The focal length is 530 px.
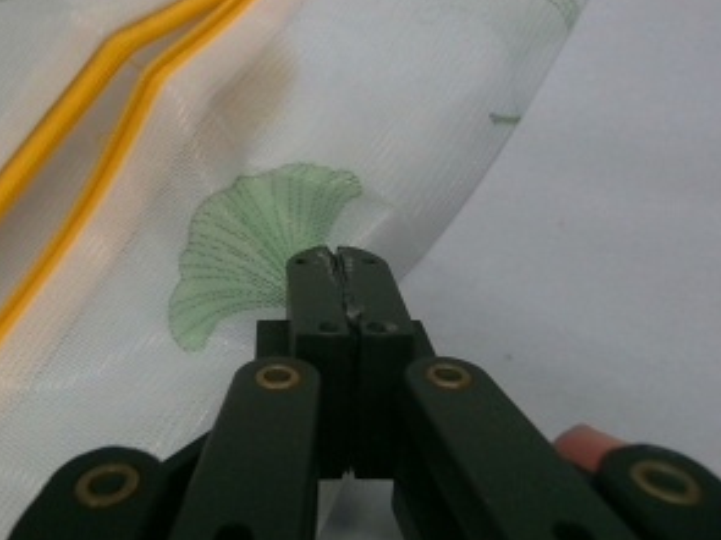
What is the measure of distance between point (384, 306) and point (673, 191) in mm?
86

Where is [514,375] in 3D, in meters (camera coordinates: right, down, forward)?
(0.033, 0.023, 0.119)

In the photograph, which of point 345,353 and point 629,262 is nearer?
point 345,353

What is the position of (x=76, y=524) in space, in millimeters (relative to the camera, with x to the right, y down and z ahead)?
(-28, 25, 49)

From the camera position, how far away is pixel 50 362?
122 mm

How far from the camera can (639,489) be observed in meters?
0.058

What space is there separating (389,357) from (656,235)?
8.2 centimetres

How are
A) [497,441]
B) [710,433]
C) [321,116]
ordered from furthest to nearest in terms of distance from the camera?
[321,116] > [710,433] > [497,441]

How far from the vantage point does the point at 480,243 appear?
133 mm

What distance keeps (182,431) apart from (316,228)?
0.055 metres

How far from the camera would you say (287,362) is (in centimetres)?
7.4

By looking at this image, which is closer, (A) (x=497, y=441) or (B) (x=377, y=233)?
(A) (x=497, y=441)

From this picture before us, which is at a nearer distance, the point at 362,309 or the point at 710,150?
the point at 362,309

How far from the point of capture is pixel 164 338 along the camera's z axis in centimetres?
12.2

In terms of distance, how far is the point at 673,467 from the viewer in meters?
0.061

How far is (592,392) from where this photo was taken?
11.4 cm

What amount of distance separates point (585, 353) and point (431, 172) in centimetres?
5.4

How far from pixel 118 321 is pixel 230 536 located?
9.2 centimetres

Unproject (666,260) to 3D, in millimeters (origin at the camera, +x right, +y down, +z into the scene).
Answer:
(67, -2, 124)

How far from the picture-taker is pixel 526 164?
139 mm

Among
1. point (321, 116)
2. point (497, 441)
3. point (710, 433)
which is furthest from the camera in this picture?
point (321, 116)

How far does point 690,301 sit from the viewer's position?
0.120 m

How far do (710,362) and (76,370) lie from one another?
0.453 feet
